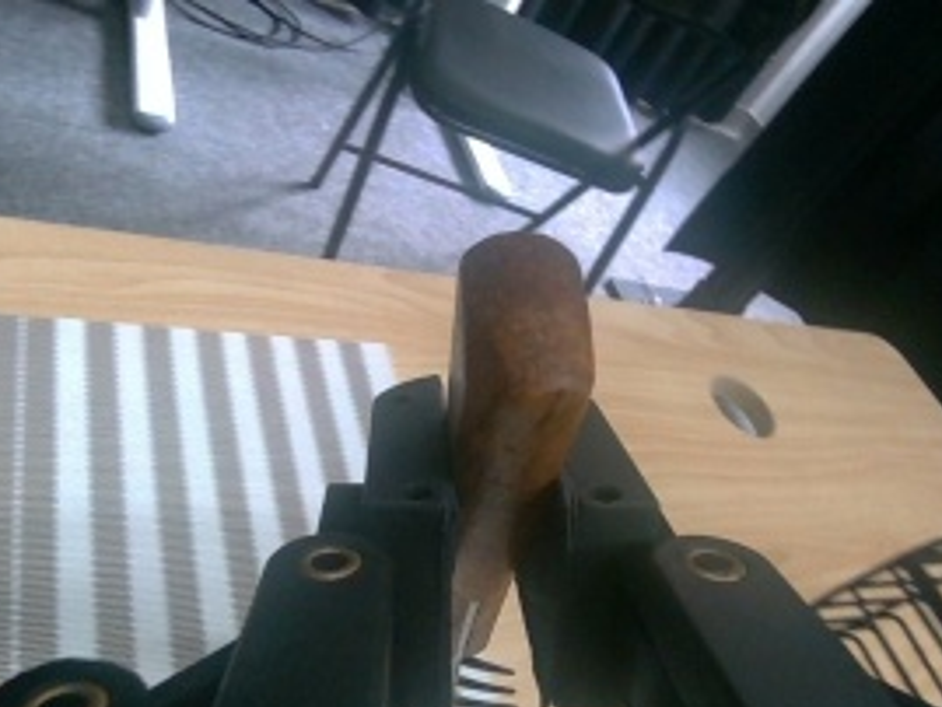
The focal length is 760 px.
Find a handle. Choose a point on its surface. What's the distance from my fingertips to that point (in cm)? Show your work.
Where the fingertips would meet: at (471, 471), depth ≈ 11.4 cm
Handle: at (513, 376), depth ≈ 7.5 cm
Ahead = object depth - fingertip depth = 7.5 - 11.4 = -3.9 cm
Right of the fingertips ≈ 0.1 cm
Down from the fingertips ≈ -1.2 cm
Total distance = sqrt(ahead^2 + right^2 + down^2) = sqrt((-3.9)^2 + 0.1^2 + (-1.2)^2) = 4.1 cm
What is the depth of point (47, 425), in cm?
27.9
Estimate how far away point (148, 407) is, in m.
0.302
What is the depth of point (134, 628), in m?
0.248
